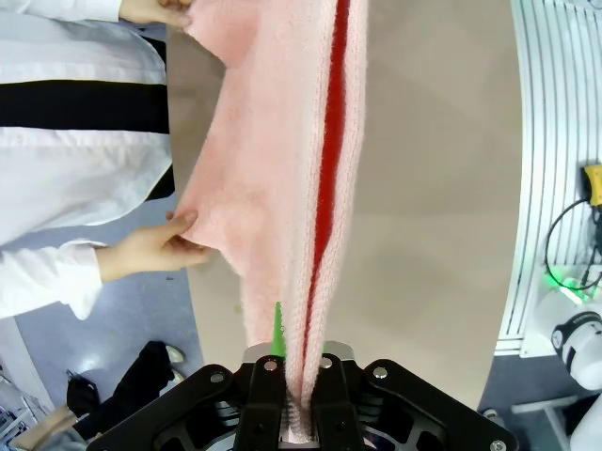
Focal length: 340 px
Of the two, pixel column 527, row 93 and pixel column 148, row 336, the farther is pixel column 148, row 336.
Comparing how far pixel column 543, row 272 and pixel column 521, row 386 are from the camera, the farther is pixel column 521, row 386.
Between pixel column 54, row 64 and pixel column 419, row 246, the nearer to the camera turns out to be pixel column 54, row 64.
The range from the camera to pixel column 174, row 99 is 54.7 centimetres.
